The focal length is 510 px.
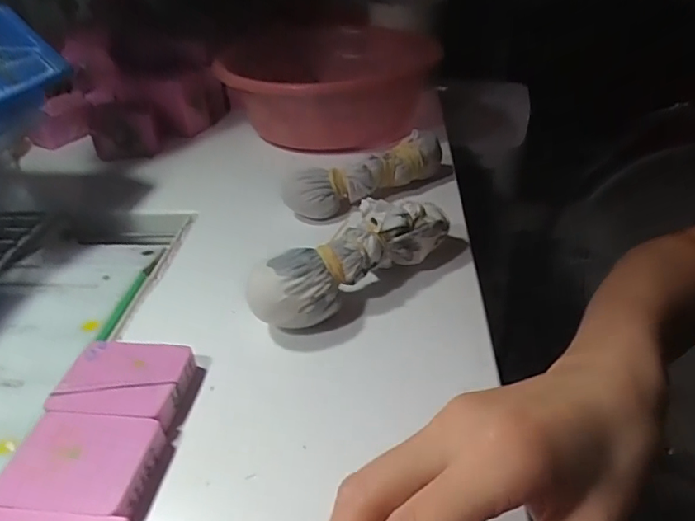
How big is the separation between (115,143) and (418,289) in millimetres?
424

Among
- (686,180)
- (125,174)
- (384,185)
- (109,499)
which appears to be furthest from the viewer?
(686,180)

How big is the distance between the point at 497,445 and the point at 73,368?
0.265 metres

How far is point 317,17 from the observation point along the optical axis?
618 mm

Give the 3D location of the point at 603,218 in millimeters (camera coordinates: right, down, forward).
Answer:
(451, -75, 894)

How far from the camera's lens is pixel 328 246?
35.0 cm

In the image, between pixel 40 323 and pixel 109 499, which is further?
pixel 40 323

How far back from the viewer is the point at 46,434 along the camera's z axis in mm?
274

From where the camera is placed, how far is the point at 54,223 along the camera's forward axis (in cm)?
50.2

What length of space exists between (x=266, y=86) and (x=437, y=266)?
0.261 meters

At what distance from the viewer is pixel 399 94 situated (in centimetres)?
54.0

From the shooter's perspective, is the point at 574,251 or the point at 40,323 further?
the point at 574,251

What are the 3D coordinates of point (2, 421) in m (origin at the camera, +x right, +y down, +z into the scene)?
(-0.199, 0.093, 0.294)

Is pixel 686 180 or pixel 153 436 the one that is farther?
pixel 686 180

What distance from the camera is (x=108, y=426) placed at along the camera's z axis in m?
0.277

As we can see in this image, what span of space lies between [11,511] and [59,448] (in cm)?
3.6

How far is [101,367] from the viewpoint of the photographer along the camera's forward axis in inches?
12.19

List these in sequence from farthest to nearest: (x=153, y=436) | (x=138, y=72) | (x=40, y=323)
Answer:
(x=138, y=72), (x=40, y=323), (x=153, y=436)

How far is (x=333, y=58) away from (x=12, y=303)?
554mm

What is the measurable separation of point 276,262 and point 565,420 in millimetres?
216

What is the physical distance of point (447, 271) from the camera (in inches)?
15.59

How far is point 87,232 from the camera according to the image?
49.9cm

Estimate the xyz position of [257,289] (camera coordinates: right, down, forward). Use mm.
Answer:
(-58, 19, 331)
